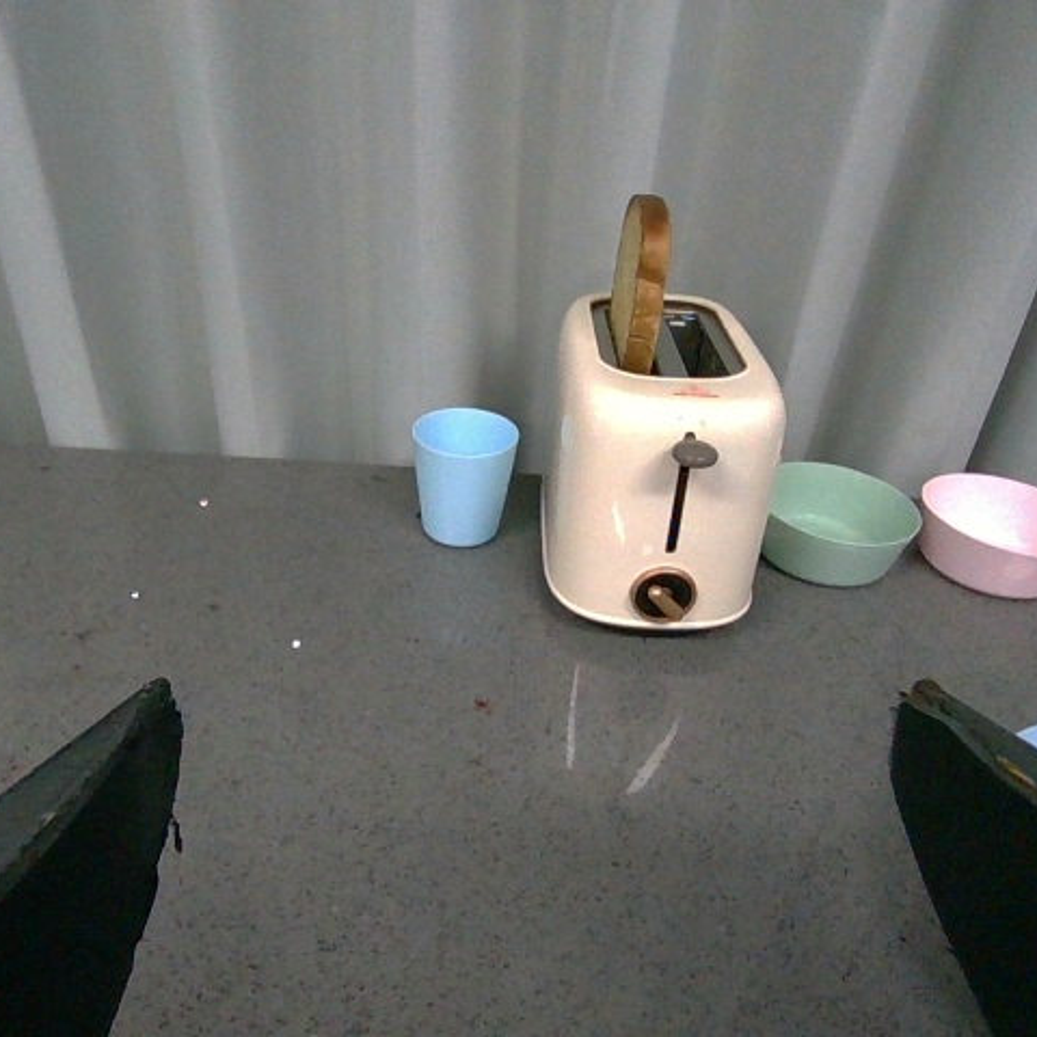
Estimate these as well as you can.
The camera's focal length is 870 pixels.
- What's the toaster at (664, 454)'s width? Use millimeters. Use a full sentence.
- The true width of the toaster at (664, 454) is 130 millimeters.
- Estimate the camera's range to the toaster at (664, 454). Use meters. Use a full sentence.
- The camera is separated from the toaster at (664, 454) by 0.483 meters.
